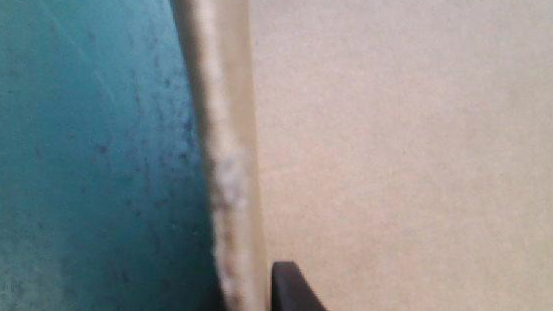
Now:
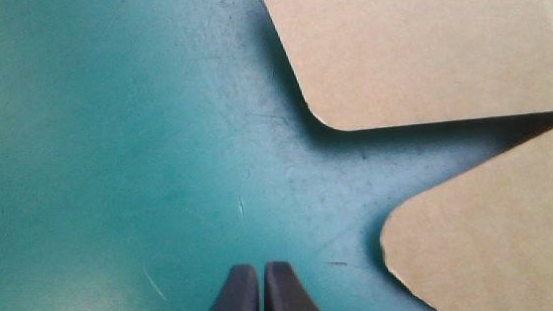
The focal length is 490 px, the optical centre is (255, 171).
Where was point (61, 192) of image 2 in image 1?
out of view
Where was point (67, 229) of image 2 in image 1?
out of view
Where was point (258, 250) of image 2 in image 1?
out of view
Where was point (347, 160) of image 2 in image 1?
out of view
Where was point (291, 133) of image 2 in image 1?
out of view
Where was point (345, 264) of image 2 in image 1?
out of view
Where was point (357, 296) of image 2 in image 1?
out of view
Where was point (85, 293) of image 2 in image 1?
out of view
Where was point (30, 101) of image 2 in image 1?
out of view
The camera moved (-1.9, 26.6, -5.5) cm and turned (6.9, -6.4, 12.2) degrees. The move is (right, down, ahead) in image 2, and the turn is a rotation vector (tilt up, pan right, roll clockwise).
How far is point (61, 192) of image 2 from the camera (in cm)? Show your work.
Match in image 1: out of view, so can't triangulate
Depth ≈ 24.2 cm
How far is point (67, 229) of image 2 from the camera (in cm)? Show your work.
Match in image 1: out of view, so can't triangulate
Depth ≈ 23.8 cm
